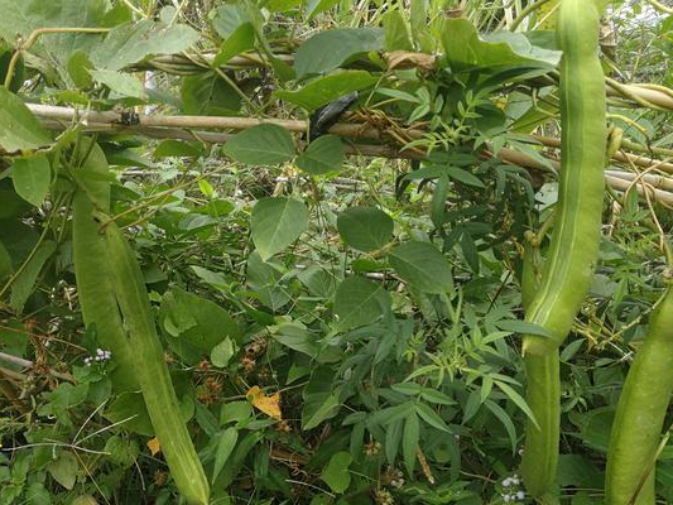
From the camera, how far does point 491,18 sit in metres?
1.26

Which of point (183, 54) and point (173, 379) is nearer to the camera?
point (183, 54)

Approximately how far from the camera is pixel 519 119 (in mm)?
1076

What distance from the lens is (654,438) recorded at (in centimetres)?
103

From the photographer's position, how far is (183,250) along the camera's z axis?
4.78 feet

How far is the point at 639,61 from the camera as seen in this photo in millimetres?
2373

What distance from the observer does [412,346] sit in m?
1.06

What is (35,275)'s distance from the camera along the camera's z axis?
1.15m

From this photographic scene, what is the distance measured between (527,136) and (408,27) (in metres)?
0.22

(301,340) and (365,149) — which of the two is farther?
(301,340)

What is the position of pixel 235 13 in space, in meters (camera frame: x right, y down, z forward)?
(-0.14, -0.33, 1.00)

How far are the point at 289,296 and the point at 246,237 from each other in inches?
10.0

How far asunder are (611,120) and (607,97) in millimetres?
100

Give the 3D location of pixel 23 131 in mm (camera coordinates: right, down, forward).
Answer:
(-365, -141, 847)

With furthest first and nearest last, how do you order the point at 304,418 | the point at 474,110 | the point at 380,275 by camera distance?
the point at 380,275
the point at 304,418
the point at 474,110

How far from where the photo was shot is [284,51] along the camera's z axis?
3.38ft

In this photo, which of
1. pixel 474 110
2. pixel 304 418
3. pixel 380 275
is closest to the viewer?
pixel 474 110

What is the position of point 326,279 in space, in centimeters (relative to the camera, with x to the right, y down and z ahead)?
(-2, 5, 137)

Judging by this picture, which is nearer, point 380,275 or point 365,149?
point 365,149

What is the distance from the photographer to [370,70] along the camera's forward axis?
1.01 meters

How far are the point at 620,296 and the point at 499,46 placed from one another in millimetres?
393

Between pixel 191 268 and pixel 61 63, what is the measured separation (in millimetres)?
548

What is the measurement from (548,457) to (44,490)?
86 centimetres
